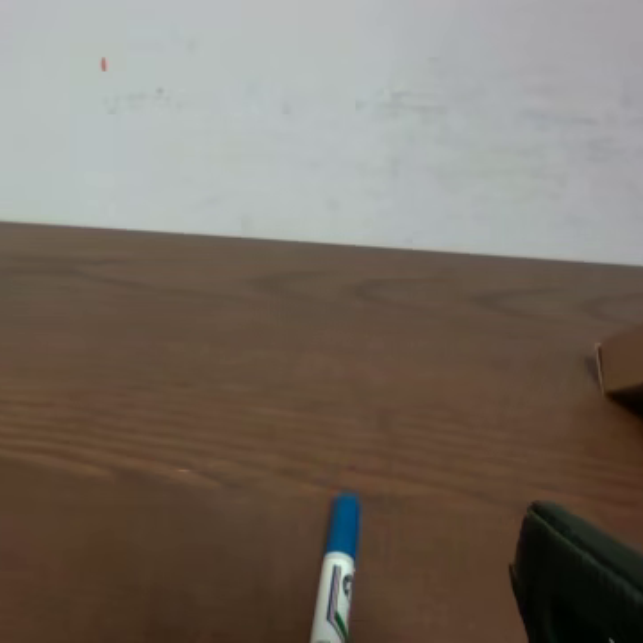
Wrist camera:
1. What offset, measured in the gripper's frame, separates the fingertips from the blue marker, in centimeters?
right: 4.3 cm, down: 14.6 cm, forward: 12.0 cm
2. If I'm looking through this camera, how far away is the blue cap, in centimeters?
~30.6 cm
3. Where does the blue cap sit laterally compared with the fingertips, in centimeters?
right: 5.3 cm
